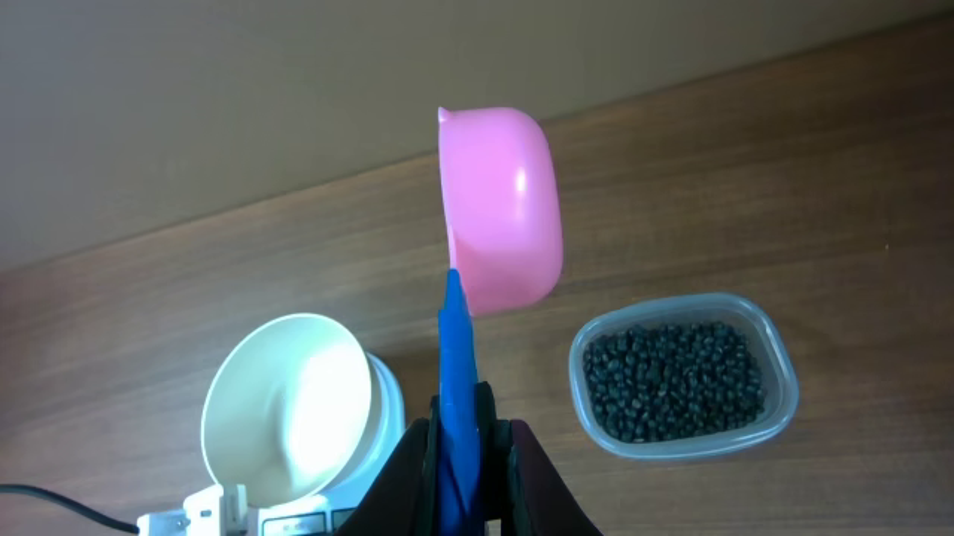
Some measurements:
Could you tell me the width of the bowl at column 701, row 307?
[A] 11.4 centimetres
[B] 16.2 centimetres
B

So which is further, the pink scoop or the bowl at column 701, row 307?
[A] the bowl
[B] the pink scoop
A

